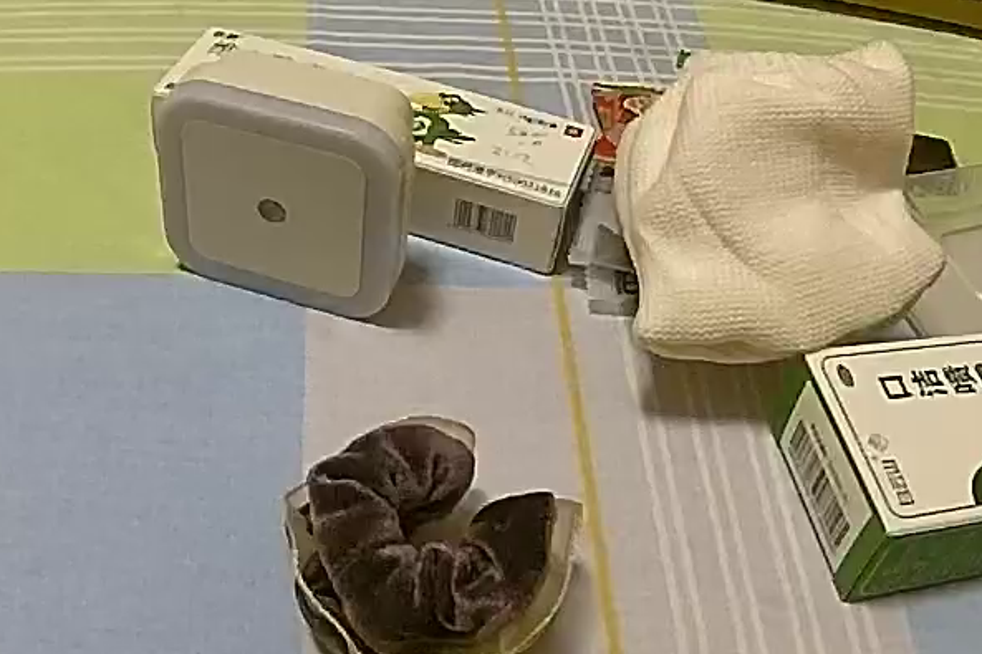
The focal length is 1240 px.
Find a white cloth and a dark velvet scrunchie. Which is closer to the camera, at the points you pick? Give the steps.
White cloth: at (772, 230), depth ≈ 30.0 cm
Dark velvet scrunchie: at (394, 477), depth ≈ 25.7 cm
Compare the depths: 25.7 < 30.0
Closer: dark velvet scrunchie
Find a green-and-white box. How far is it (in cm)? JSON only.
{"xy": [938, 462], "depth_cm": 28.4}
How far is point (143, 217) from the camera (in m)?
0.35
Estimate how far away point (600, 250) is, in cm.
34.7
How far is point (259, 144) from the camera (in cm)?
29.2
